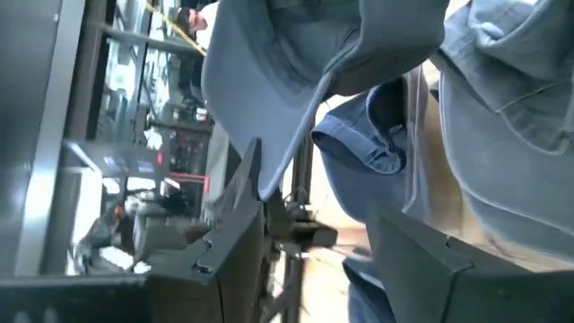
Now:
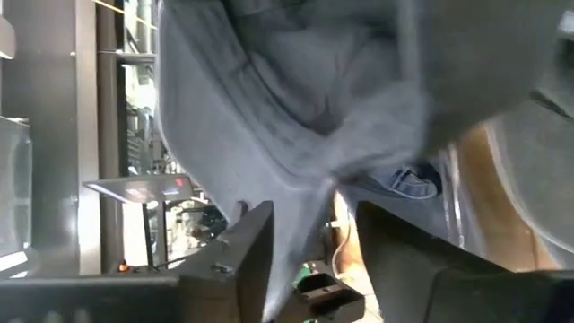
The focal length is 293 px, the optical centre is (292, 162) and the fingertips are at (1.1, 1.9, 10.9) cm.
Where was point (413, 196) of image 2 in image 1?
[382, 171]
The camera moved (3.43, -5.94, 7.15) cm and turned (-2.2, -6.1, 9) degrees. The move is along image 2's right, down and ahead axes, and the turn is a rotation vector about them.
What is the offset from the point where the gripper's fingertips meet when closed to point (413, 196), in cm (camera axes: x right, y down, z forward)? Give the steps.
In image 1: (382, 171)
Lens distortion: small
With the camera's turn undone = (382, 171) rotated by (2.2, 6.1, -9) degrees = (417, 143)
Parallax in y = 143 - 196 = -53 px
Pixels from centre = 143 - 162 = -19 px
Depth = (focal length * move down - pixels from centre * move ahead) / parallax = (293 * (-5.94) - (-19) * 7.15) / (-53) = (-1740.42 - (-135.85)) / (-53) = -1604.57 / (-53) = 30.3 cm
Right of the camera = (x - centre x) * depth / focal length = (413 - 292) * 30.3 / 293 = 12.5 cm
Down from the camera = (y - centre y) * depth / focal length = (196 - 162) * 30.3 / 293 = 3.5 cm
Offset = (right, down, depth) - fingertips = (12.5, 3.5, 30.3) - (1.1, 1.9, 10.9) = (11.4, 1.6, 19.4) cm
If I closed now, would that point be between the fingertips? no
